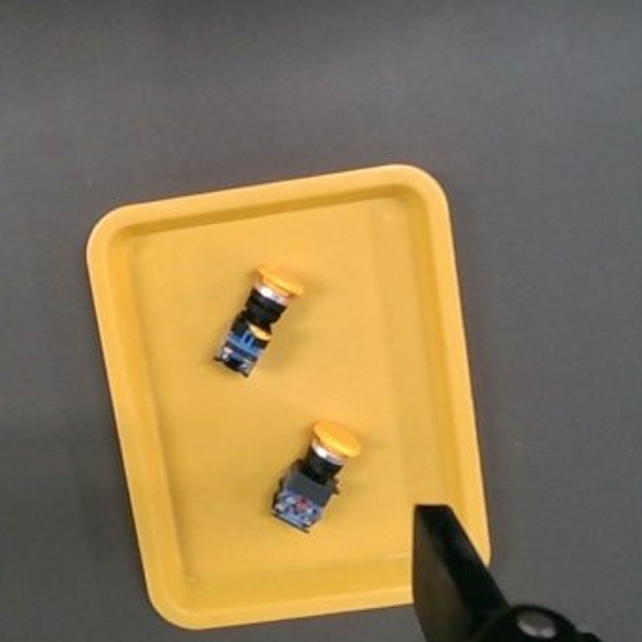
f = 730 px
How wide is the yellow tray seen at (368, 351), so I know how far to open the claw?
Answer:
265 mm
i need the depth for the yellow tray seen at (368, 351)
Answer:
562 mm
